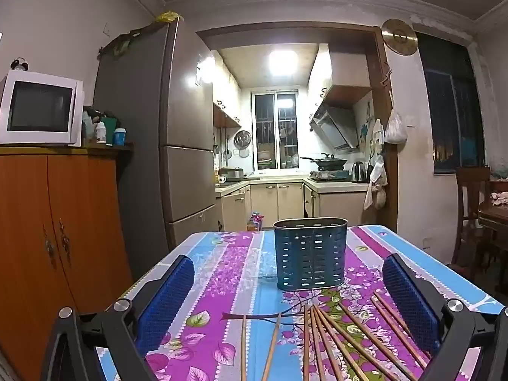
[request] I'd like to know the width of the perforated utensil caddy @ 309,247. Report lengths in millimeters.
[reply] 140 mm
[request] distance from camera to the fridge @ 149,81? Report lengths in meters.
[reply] 0.914 m
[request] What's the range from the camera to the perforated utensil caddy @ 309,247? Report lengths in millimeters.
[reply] 445 mm
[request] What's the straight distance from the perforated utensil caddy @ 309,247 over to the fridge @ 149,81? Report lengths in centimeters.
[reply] 106.6 cm
